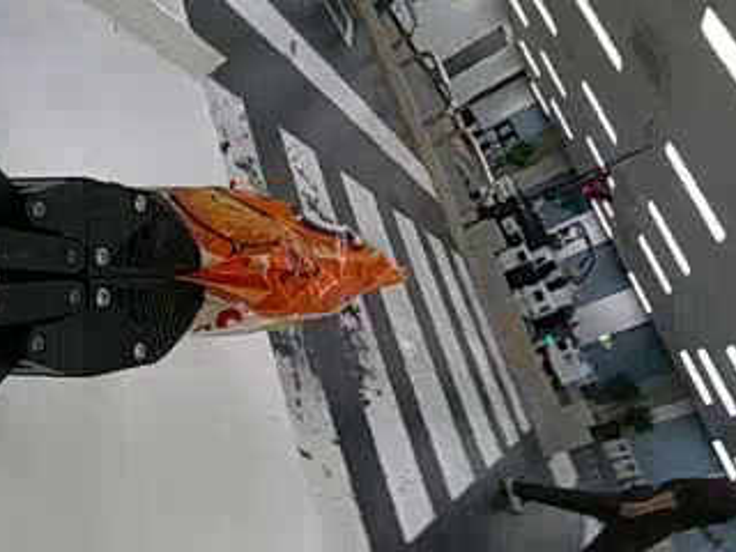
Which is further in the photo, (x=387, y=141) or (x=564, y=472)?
(x=564, y=472)

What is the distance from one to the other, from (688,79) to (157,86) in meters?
5.19

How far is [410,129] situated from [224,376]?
679.4 cm

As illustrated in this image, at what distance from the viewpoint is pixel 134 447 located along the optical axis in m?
0.35

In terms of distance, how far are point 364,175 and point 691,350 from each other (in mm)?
8817

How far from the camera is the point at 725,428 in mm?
9905

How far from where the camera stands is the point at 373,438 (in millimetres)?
2324

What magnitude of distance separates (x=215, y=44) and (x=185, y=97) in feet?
7.34

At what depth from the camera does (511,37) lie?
12.52 metres

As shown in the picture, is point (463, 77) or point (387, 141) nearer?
point (387, 141)

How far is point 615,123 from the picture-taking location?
7532 millimetres

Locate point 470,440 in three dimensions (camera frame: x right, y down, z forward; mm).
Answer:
(726, 1174, 3576)

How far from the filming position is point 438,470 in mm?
2832

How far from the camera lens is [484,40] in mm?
12611

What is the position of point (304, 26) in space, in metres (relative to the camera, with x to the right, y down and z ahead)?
(-0.553, -2.172, 4.306)

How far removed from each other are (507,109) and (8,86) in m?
14.22

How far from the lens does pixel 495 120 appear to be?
13.42 meters

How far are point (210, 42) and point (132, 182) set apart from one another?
239.5 cm

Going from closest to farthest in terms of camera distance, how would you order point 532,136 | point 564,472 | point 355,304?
1. point 355,304
2. point 564,472
3. point 532,136

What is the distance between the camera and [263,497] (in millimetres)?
447

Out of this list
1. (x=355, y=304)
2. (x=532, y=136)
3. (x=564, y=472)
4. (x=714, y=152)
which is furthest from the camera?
(x=532, y=136)

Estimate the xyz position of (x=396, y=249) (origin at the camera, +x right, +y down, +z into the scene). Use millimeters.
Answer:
(223, -209, 3960)

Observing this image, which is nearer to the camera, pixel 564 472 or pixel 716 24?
pixel 716 24
